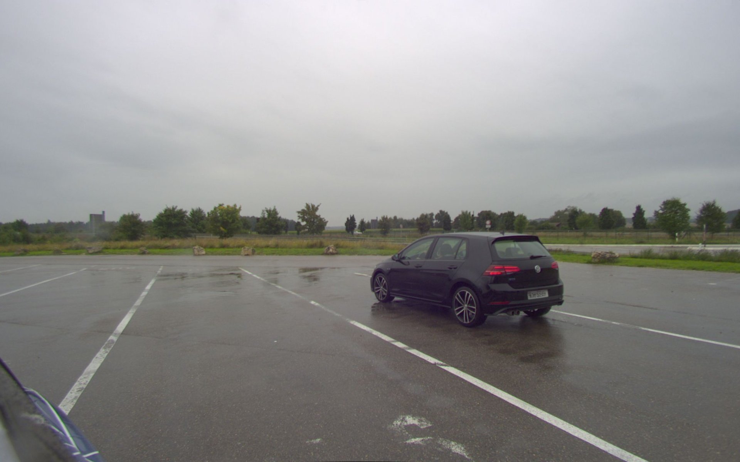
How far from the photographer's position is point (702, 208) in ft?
212

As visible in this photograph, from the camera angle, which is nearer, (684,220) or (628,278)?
(628,278)

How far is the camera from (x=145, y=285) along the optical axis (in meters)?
12.5

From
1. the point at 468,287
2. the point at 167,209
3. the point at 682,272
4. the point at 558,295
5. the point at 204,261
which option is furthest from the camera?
the point at 167,209

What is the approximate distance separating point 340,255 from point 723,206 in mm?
70228

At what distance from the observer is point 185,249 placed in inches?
1283

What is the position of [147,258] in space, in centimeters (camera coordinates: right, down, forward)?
(-1563, 205, 2771)

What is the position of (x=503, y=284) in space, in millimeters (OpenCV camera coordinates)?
(1936, 737, 5340)

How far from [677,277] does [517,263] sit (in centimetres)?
802

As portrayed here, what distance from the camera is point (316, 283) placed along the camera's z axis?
12103 mm

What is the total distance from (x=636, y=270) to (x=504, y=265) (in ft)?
30.4

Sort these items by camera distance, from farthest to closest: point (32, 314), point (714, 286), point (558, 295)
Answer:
point (714, 286)
point (32, 314)
point (558, 295)

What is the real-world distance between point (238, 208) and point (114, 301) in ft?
183

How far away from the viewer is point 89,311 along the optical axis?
7.94m

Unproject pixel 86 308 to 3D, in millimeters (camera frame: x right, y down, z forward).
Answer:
(-5963, 1649, 8241)

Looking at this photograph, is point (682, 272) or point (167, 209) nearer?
point (682, 272)

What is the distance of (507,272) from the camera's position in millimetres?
5396

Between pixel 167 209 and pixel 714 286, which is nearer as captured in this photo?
pixel 714 286

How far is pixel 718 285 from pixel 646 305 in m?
3.32

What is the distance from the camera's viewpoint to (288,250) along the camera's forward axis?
93.3 ft

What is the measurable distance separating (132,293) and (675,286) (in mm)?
13607

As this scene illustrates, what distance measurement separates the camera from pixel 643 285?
30.7 ft

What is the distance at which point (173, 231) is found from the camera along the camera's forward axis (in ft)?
245
